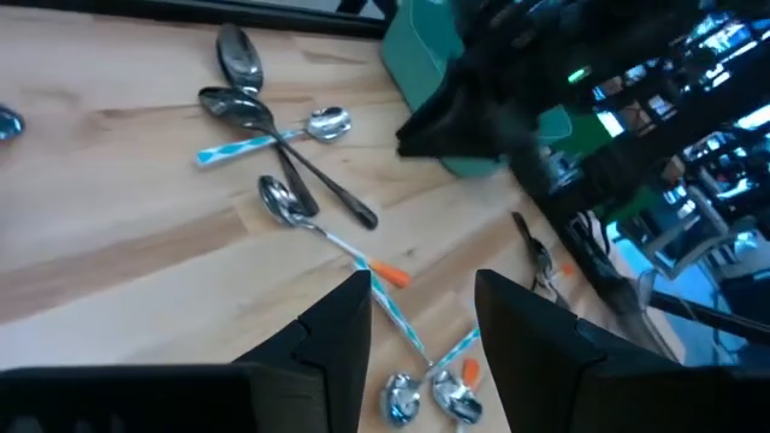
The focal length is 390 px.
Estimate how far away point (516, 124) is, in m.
0.232
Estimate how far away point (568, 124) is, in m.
0.533
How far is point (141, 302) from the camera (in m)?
0.246
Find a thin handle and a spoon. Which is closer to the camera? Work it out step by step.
Thin handle: pixel (365, 215), depth ≈ 39.2 cm
Spoon: pixel (279, 200), depth ≈ 32.5 cm
Comparison: 32.5 < 39.2
Closer: spoon
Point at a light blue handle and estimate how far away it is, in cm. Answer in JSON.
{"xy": [212, 155], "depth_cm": 31.1}
